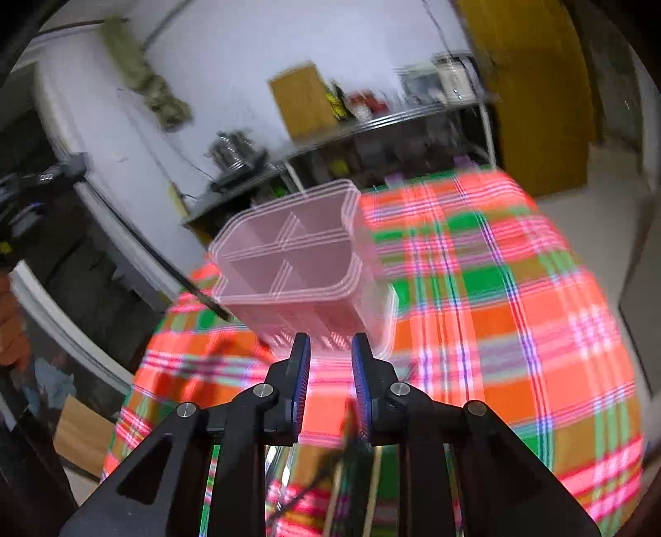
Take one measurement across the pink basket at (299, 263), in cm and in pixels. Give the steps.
True size: about 16.3 cm
Edge pixels: (271, 202), (325, 353)
Size in pixels = sqrt((325 - 271)^2 + (353 - 202)^2) = 160 px
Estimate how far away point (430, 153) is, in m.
1.25
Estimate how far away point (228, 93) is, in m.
1.21
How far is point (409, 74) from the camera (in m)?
0.95
